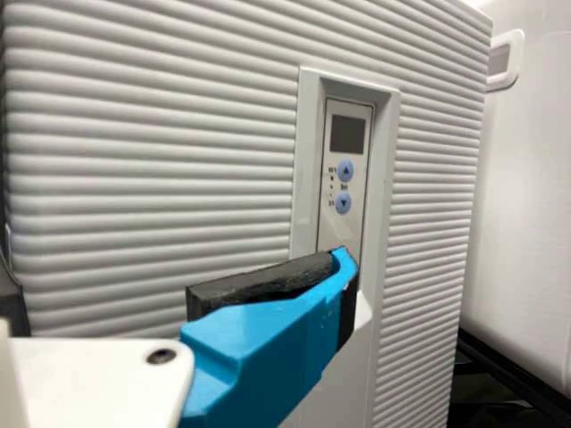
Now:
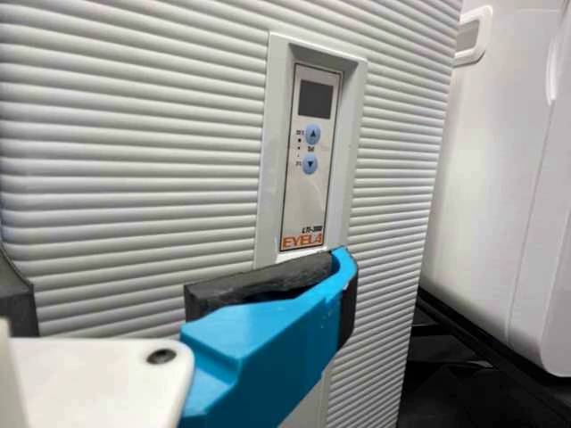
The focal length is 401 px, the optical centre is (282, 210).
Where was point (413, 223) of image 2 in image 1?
[451, 259]
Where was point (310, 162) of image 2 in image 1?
[344, 201]
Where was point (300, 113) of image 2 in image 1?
[332, 149]
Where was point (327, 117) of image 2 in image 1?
[360, 152]
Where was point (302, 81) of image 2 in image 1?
[334, 116]
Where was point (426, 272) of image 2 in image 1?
[467, 312]
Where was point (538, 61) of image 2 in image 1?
out of view
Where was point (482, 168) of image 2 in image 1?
[521, 198]
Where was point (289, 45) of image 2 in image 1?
[320, 79]
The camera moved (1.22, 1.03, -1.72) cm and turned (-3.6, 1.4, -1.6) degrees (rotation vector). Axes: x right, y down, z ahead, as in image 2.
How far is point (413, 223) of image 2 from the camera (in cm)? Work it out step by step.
In image 1: (451, 259)
Lens distortion: small
Without the rotation = (451, 259) rotated by (3.6, -1.4, 1.6) degrees = (438, 238)
Parallax in x = 438 - 413 = 25 px
Pixels from centre = 438 - 282 = 156 px
Depth = (focal length · move right - pixels from centre · move ahead) / parallax = (401 · 1.22 - 156 · (-1.72)) / 25 = (489.22 - (-268.32)) / 25 = 757.54 / 25 = 30.3 cm
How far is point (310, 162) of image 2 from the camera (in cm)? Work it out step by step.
In image 1: (344, 201)
Lens distortion: small
Without the rotation = (344, 201) rotated by (3.6, -1.4, 1.6) degrees = (335, 177)
Parallax in x = 335 - 310 = 25 px
Pixels from centre = 335 - 282 = 53 px
Depth = (focal length · move right - pixels from centre · move ahead) / parallax = (401 · 1.22 - 53 · (-1.72)) / 25 = (489.22 - (-91.16)) / 25 = 580.38 / 25 = 23.2 cm
